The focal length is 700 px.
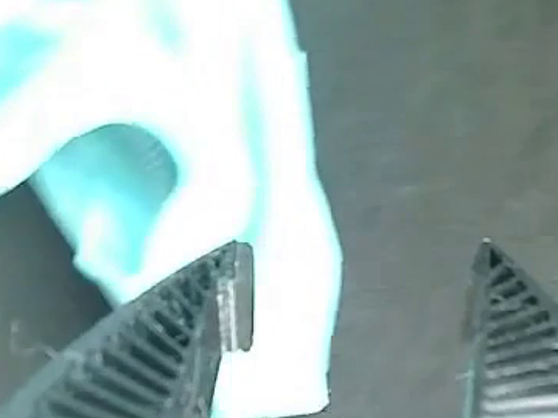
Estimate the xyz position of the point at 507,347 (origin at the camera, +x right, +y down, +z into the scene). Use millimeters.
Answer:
(32, 19, 101)

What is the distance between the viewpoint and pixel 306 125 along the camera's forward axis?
0.204m

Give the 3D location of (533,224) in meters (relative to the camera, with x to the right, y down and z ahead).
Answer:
(0.076, 0.005, 0.214)

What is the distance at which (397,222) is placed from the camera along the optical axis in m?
0.214

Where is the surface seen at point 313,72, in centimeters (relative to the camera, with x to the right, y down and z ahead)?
(1.0, -3.9, 19.9)

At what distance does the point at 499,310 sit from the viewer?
10.9cm

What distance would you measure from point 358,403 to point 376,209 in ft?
0.219

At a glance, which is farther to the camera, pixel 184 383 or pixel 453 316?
pixel 453 316

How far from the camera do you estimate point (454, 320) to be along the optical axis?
0.225 m

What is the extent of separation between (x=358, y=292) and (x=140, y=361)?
127 mm

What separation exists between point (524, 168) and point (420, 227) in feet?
0.114

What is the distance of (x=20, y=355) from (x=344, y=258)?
0.107m

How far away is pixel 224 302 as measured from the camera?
0.406ft

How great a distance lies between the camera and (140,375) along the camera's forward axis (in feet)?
0.329

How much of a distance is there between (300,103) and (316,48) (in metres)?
0.016

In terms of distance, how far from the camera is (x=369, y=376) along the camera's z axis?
0.760 ft

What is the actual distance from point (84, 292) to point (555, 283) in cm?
14.5

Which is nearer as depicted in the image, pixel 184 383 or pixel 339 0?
pixel 184 383

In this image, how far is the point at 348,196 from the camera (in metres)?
0.212

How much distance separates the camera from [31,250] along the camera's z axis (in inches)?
8.55
